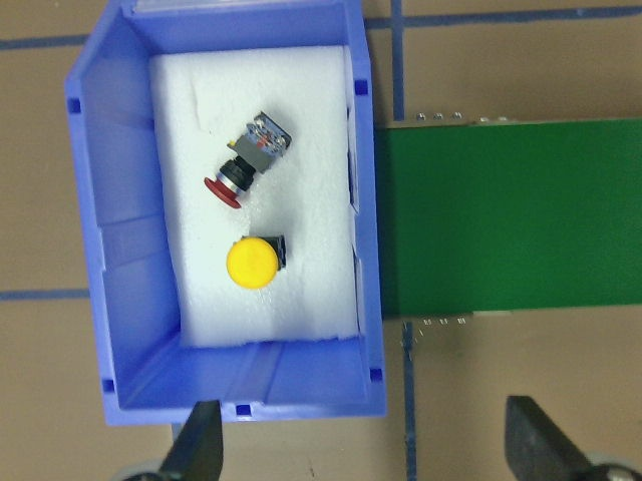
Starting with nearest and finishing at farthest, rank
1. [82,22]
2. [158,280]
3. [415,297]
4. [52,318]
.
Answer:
[415,297]
[158,280]
[82,22]
[52,318]

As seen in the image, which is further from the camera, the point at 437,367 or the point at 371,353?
the point at 437,367

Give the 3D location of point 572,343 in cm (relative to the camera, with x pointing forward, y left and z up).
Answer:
(45.8, -24.5, -10.0)

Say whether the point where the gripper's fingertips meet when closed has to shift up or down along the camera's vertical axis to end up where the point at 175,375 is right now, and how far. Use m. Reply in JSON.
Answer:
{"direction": "down", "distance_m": 0.052}

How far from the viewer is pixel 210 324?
1.406 ft

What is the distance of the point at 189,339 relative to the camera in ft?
1.415

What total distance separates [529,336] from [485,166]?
0.630 ft

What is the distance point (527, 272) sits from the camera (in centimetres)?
37.7

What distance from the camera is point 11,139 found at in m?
0.448

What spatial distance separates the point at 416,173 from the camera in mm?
371

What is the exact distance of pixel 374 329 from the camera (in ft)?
1.051

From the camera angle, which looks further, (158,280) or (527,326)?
(527,326)

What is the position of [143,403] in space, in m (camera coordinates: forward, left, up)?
(0.337, 0.130, -0.117)

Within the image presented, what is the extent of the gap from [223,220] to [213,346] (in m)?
0.117

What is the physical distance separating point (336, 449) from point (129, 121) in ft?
1.208

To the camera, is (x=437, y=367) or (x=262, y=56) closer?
(x=262, y=56)

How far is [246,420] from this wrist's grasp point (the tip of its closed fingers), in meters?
0.190

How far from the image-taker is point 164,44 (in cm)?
39.7

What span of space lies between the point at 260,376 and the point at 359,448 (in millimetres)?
175

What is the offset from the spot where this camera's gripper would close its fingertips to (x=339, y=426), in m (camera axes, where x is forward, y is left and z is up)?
(0.315, -0.004, -0.131)

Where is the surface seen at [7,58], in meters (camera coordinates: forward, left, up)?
(0.439, 0.300, 0.175)

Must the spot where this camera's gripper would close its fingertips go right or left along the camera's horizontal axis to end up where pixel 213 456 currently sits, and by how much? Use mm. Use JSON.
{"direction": "left", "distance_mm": 45}

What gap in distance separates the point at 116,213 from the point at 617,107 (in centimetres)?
44.6

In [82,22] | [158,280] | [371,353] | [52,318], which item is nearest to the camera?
[371,353]

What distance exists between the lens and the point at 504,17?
423 millimetres

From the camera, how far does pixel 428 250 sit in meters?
0.377

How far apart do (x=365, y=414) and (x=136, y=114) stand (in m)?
0.298
